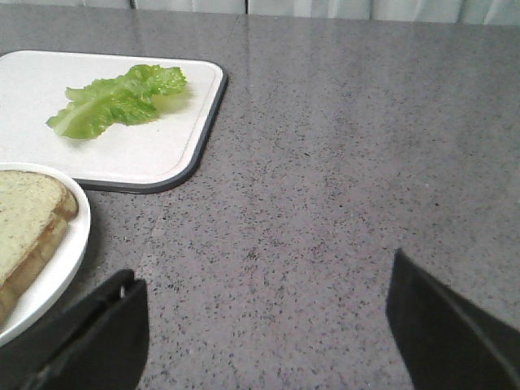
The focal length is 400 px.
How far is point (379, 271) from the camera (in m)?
0.299
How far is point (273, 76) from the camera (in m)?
0.513
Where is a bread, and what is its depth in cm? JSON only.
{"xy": [38, 206], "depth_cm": 31.4}
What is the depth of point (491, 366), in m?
0.067
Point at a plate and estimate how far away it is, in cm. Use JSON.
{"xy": [60, 270], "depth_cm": 28.9}
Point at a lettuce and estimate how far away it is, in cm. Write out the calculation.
Location: (122, 99)
Opposite edges: (47, 124), (185, 79)
Size in pixels = √((185 − 47)² + (124 − 79)²) = 145 px
Real size ≈ 15.0 cm
Depth = focal length × real size / size in pixels = 400 × 15.0 / 145 = 41.4 cm
